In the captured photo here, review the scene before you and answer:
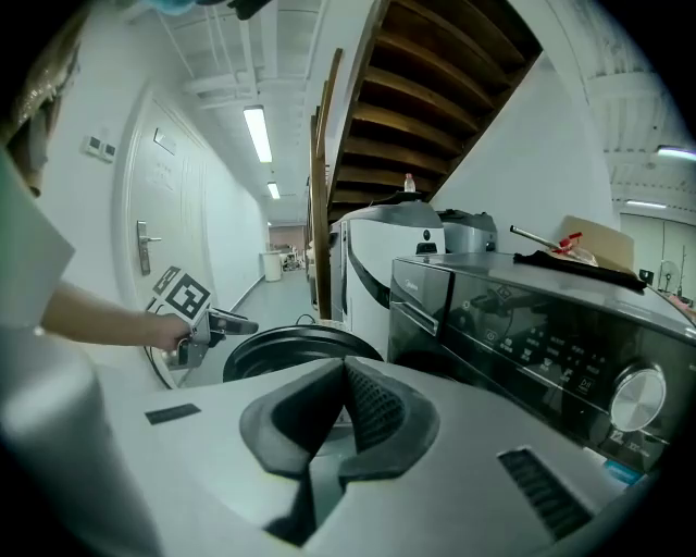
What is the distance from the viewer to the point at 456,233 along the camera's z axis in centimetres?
101.6

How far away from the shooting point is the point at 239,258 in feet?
8.268

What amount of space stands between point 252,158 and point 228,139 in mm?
666

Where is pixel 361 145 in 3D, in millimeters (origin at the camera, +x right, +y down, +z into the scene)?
(122, -1041, 1107)

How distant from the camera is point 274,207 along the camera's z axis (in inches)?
141.43

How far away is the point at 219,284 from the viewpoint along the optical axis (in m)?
1.801

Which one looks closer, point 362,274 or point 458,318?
point 458,318

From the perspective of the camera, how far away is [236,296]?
227.9 centimetres

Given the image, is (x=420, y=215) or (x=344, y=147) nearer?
(x=420, y=215)

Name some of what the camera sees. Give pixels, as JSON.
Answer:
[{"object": "door", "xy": [293, 355]}]

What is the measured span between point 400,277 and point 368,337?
51.8cm

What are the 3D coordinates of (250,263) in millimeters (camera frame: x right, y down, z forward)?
(-1923, -241, 3038)

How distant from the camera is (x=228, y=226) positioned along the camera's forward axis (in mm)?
2145

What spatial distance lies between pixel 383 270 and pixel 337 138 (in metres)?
1.110

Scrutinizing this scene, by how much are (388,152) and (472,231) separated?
92.7cm

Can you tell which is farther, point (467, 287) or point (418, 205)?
point (418, 205)

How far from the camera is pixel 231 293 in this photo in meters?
2.122

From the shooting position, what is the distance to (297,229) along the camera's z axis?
3.865 metres
